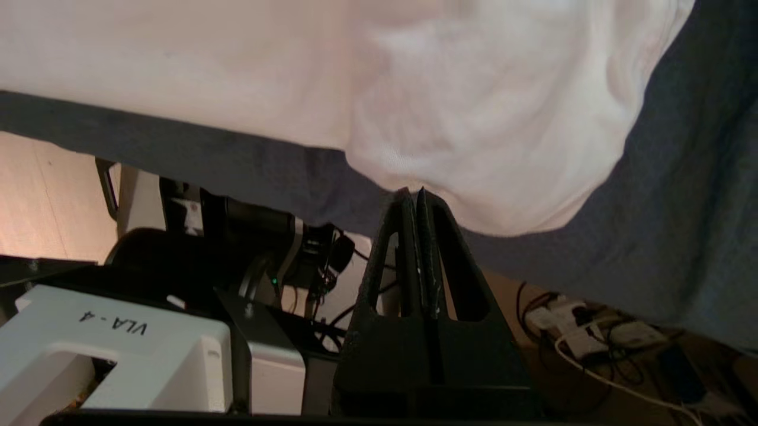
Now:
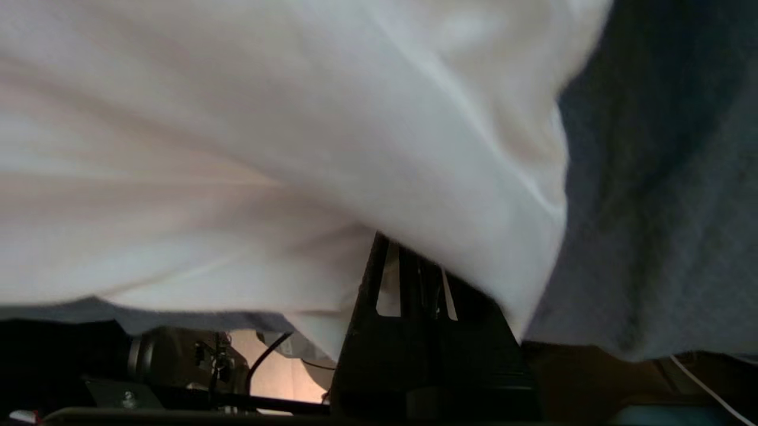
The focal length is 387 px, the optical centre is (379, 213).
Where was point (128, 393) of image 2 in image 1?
[249, 304]
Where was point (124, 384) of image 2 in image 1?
[245, 299]
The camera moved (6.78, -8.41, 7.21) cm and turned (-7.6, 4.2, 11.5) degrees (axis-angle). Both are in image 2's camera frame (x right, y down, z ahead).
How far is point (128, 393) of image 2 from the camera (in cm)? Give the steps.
Same point in image 1: (249, 304)
Lens distortion: small
Corrected for the turn = (249, 304) rotated by (7.6, -4.2, -11.5) degrees = (237, 280)
Disparity in y = 280 − 393 = -113 px
Pixels from centre = 280 − 213 = 67 px
Depth = (focal length × move down − pixels from centre × move ahead) ÷ disparity = (387 × (-8.41) − 67 × 7.21) ÷ (-113) = (-3254.67 − 483.07) ÷ (-113) = -3737.74 ÷ (-113) = 33.1 cm
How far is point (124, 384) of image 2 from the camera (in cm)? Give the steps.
Same point in image 1: (245, 299)
Lens distortion: small
Corrected for the turn = (245, 299) rotated by (7.6, -4.2, -11.5) degrees = (231, 276)
Disparity in y = 276 − 384 = -108 px
Pixels from centre = 276 − 213 = 63 px
Depth = (focal length × move down − pixels from centre × move ahead) ÷ disparity = (387 × (-8.41) − 63 × 7.21) ÷ (-108) = (-3254.67 − 454.23) ÷ (-108) = -3708.9 ÷ (-108) = 34.3 cm
